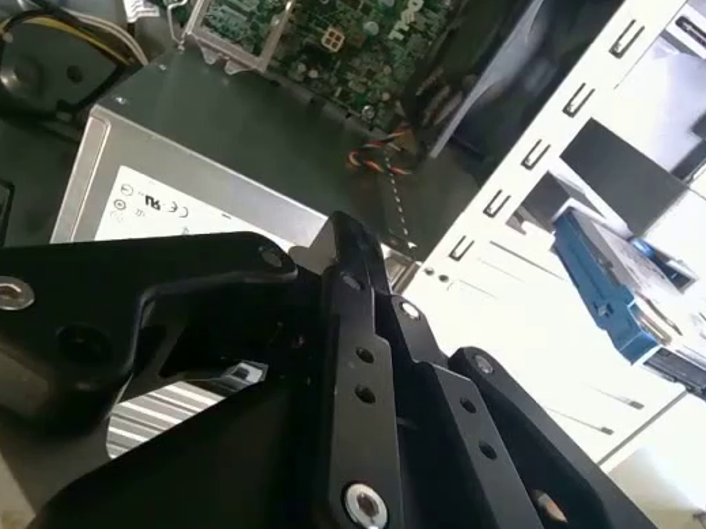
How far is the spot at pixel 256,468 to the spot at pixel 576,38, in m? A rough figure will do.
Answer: 0.18 metres.
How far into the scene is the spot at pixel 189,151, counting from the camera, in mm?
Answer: 202 millimetres.
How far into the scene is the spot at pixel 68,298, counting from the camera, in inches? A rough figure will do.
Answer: 3 inches.
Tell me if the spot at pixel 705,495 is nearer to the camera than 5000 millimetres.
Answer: Yep.
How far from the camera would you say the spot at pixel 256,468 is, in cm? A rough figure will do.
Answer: 7 centimetres.
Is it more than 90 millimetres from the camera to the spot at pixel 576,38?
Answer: Yep.
